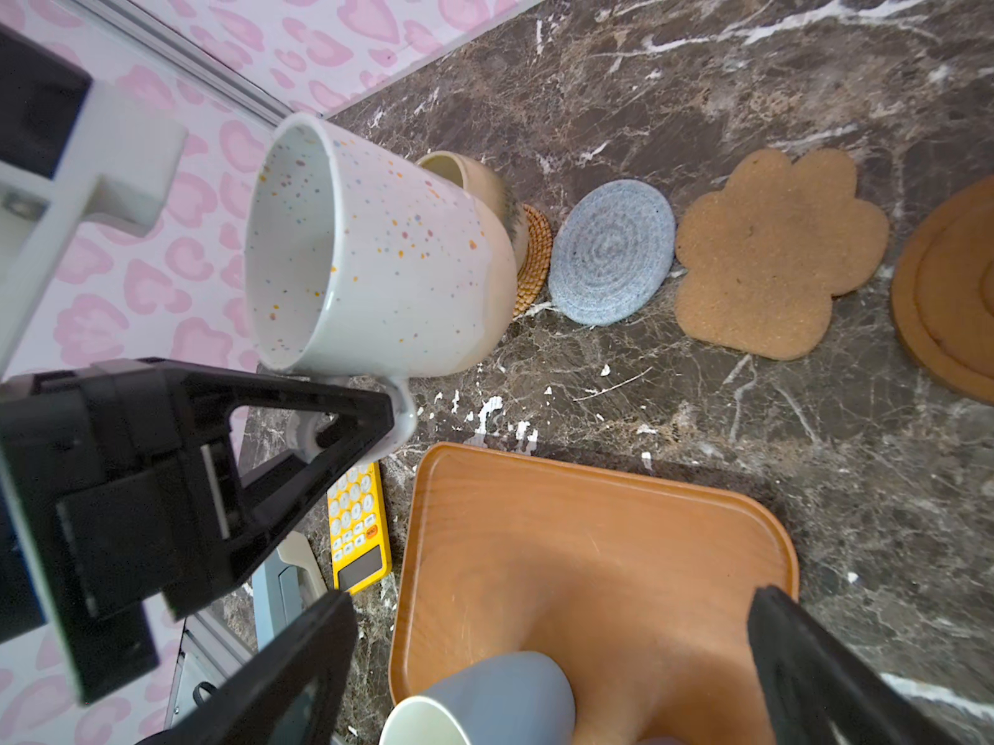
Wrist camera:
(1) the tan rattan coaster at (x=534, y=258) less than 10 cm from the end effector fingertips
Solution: No
